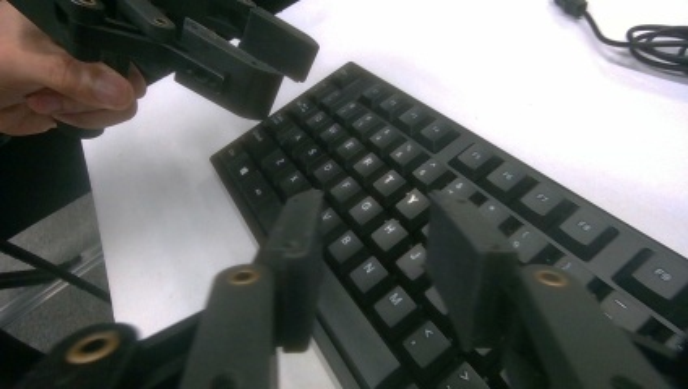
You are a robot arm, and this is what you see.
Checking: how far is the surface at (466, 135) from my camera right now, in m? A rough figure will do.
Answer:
0.19 m.
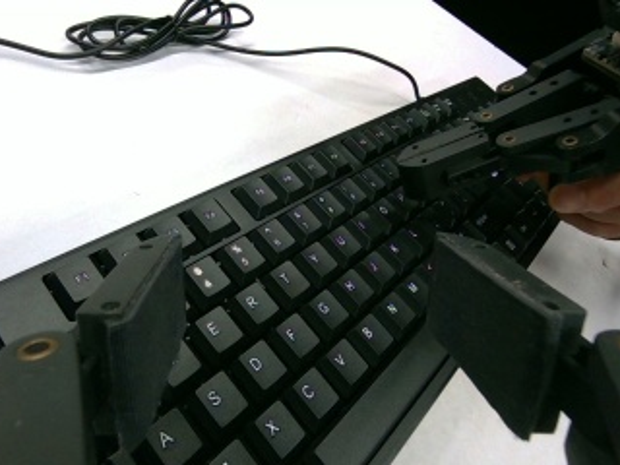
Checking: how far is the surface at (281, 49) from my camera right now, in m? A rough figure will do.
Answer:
0.32 m.
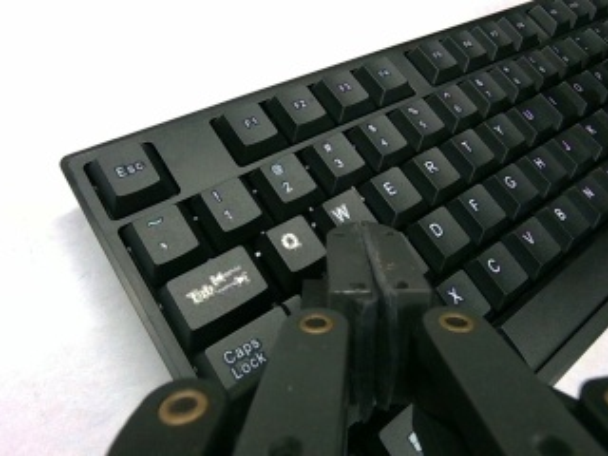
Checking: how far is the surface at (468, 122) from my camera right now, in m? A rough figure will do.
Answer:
0.15 m.
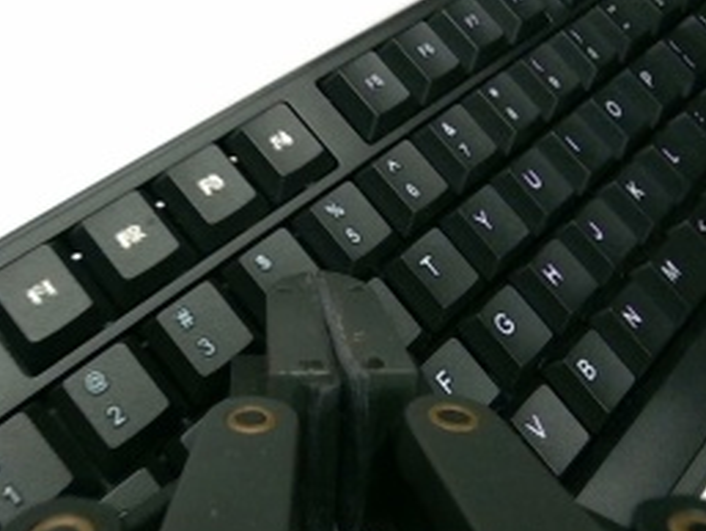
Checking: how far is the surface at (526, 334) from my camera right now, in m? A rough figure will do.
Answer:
0.13 m.
